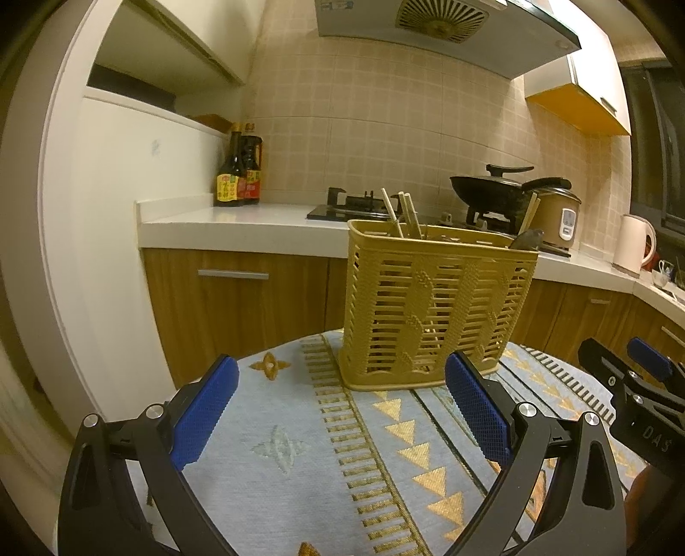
How far is the point at x=362, y=140 located from the dark spoon at x=528, y=238, in m? Just the number. Answer: 0.881
How far do you reckon the tan slatted plastic utensil basket at x=433, y=308 is from the blue patterned cloth at x=299, y=448, in m? Just the number. Answer: 0.155
Between the point at x=344, y=96 and the dark spoon at x=528, y=238, what's closest to the camera? Answer: dark spoon at x=528, y=238
What's the 3D distance the point at x=523, y=204 to the point at x=474, y=412, in m? Just the number. Answer: 0.799
Which one is more in the foreground, the tan slatted plastic utensil basket at x=433, y=308 or the blue patterned cloth at x=299, y=448? Answer: blue patterned cloth
